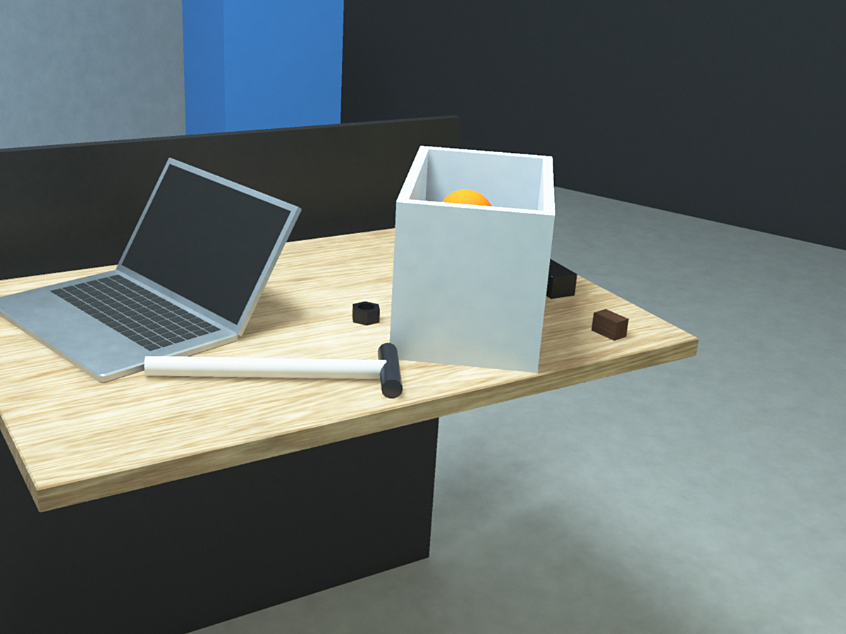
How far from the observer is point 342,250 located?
1.827 metres

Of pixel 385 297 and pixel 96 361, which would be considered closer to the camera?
pixel 96 361

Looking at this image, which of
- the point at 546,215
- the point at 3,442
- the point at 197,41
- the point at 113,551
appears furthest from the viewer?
the point at 197,41

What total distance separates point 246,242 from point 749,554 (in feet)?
5.153

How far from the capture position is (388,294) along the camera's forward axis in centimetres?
165.1

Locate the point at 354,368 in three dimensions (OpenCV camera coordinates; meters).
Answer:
(-0.087, 0.065, 1.360)

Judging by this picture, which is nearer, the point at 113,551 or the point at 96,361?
the point at 96,361

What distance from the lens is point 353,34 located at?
5742 millimetres

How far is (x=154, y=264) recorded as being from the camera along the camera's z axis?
160.1 cm

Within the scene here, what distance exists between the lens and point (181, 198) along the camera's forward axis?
1610mm

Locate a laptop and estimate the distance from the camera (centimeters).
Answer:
(165,279), 157.6 centimeters

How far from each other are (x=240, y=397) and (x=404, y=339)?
239 millimetres

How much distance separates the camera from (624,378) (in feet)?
10.972

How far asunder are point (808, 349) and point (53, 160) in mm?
2762

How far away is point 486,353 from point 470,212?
197 mm

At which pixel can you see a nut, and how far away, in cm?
[366, 313], 152.8 cm

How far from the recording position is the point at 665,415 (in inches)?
123.26

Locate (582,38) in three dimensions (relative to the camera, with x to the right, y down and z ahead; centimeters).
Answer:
(75.3, -131.5, 503.9)

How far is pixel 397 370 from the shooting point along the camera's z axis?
134.9cm
